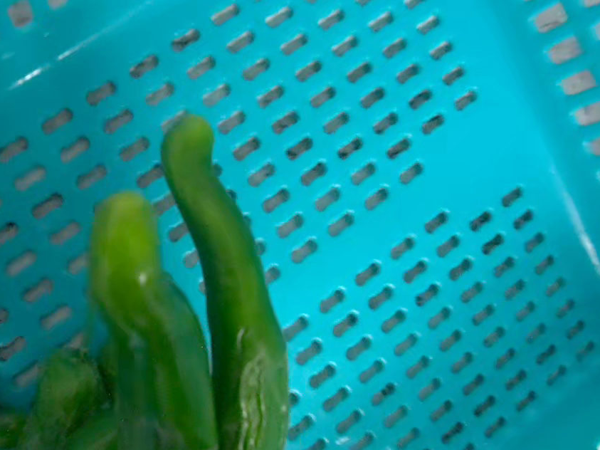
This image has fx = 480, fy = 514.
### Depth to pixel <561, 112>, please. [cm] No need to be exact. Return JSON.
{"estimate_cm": 19}

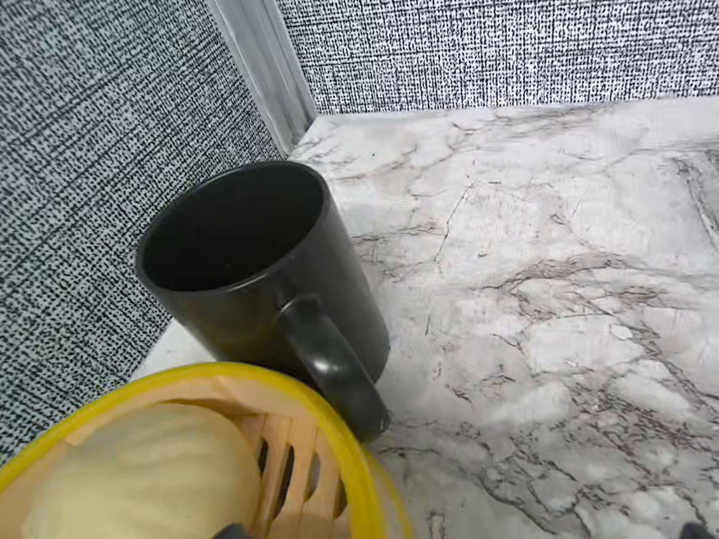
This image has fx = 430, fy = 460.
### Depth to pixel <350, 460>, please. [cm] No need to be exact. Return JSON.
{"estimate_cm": 13}

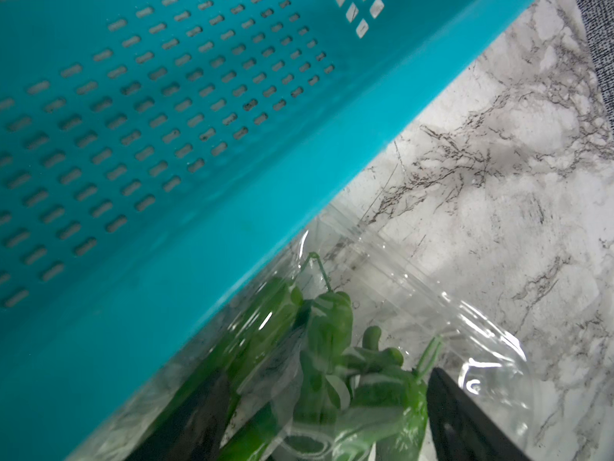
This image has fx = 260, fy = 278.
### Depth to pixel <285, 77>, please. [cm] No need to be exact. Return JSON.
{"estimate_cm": 15}

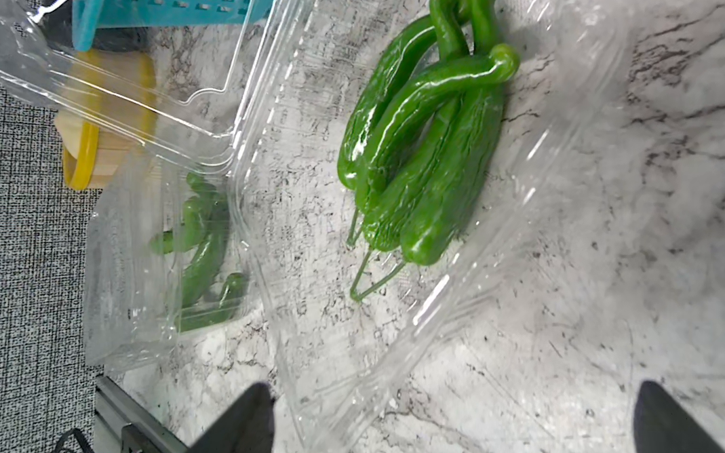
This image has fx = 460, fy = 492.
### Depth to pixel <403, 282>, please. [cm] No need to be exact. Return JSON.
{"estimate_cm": 22}

